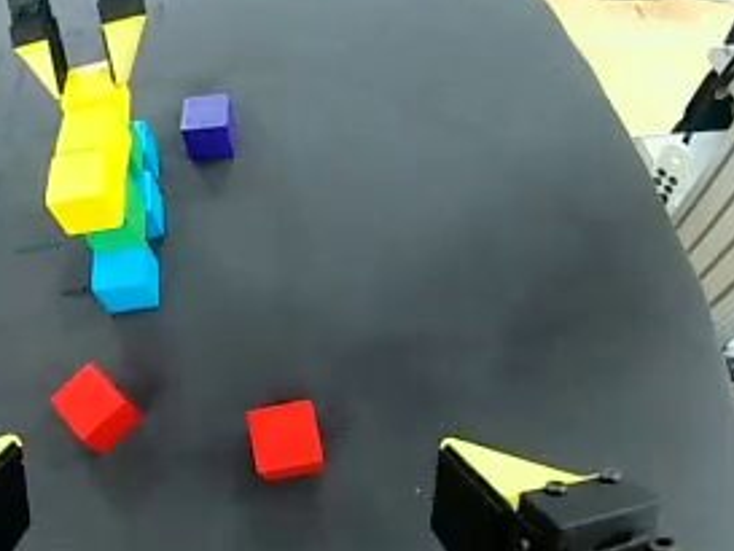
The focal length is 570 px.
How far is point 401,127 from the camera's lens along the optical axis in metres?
0.375

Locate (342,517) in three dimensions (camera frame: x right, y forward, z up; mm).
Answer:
(-7, 259, -117)

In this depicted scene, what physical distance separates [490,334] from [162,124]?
0.859ft

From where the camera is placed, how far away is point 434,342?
0.304m

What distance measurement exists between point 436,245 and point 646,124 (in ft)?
4.696

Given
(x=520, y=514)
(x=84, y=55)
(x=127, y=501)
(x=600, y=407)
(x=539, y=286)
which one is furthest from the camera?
(x=84, y=55)

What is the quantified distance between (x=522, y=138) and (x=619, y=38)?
1610mm

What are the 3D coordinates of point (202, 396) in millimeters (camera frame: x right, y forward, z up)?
(-84, 284, -65)

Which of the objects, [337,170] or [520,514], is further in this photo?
[337,170]

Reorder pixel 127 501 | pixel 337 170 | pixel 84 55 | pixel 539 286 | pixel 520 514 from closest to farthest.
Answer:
pixel 520 514
pixel 127 501
pixel 539 286
pixel 337 170
pixel 84 55

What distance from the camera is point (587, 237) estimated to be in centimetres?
33.8

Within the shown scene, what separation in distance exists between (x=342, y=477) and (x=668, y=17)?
210.9 centimetres

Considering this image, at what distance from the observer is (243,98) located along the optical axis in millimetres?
386

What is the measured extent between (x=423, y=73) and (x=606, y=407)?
0.261 metres

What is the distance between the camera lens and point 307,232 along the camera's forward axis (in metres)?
0.334

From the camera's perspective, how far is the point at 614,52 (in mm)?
1594

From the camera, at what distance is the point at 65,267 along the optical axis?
316 millimetres

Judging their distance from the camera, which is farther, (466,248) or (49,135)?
(49,135)

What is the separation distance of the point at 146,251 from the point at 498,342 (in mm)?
201

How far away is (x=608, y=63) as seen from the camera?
1.572 m

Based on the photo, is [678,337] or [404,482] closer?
[404,482]

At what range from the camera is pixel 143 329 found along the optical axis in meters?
0.300

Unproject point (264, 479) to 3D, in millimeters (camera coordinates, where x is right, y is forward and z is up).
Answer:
(-47, 265, -102)
